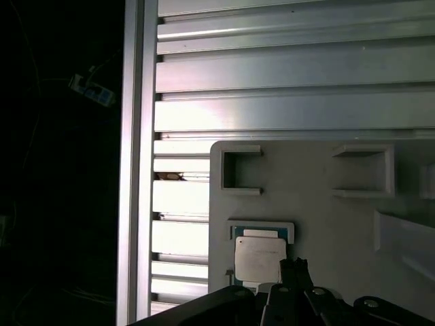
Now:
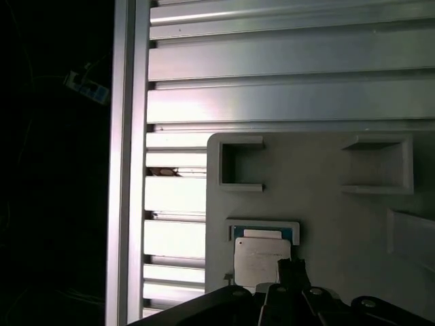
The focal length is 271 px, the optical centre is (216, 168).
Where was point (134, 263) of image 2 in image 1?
[143, 260]
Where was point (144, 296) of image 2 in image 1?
[152, 291]
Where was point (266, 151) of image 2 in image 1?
[264, 157]
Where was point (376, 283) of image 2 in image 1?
[363, 278]
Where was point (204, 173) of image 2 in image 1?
[207, 178]
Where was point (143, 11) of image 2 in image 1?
[150, 28]
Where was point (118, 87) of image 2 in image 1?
[128, 98]
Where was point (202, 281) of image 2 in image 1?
[206, 277]
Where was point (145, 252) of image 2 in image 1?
[153, 250]
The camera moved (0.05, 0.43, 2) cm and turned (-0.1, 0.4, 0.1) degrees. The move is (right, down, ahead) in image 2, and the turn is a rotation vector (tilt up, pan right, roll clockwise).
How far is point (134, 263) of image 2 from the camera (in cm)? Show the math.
In image 1: (143, 260)
Lens distortion: small
Without the rotation = (143, 260) rotated by (0.1, -0.4, -0.1) degrees = (141, 260)
Disparity in x = 141 - 134 = 7 px, too small to triangulate
Depth by eye: about 23.6 cm
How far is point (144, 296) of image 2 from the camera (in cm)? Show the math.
In image 1: (152, 291)
Lens distortion: small
Without the rotation = (152, 291) rotated by (0.1, -0.4, -0.1) degrees = (150, 291)
Disparity in x = 150 - 144 = 6 px, too small to triangulate
Depth by eye: about 23.4 cm
